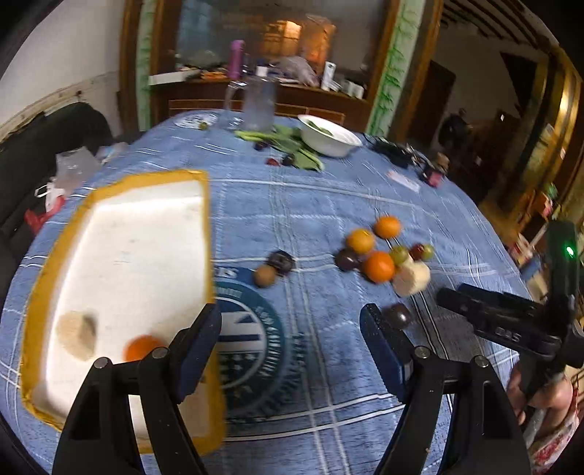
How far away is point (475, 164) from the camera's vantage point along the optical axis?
2.264 metres

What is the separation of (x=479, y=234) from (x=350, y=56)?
1.173m

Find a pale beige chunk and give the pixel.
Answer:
(77, 334)

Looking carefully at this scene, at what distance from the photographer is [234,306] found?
0.629ft

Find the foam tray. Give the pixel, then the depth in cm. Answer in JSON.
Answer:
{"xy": [120, 256], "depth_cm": 19.7}

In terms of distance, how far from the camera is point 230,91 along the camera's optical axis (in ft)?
1.285

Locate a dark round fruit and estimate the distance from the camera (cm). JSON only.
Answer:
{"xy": [400, 316], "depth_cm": 19.0}

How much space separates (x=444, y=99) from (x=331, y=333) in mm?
4858

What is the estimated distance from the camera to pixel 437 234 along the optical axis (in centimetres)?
33.5

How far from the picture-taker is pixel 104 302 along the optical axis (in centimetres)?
15.7

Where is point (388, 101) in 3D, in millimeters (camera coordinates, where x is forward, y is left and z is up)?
(1061, -588, 877)

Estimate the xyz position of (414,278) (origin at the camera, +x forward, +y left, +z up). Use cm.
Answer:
(20.7, -12.8, -3.4)

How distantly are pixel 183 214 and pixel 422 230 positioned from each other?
0.347 meters

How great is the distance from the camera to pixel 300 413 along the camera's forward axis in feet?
0.438

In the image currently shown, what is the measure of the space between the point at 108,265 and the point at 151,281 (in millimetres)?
64

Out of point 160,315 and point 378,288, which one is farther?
point 378,288

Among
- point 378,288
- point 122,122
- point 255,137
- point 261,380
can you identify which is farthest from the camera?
point 122,122

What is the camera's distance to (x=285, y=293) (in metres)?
0.210

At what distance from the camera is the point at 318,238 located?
0.884 feet
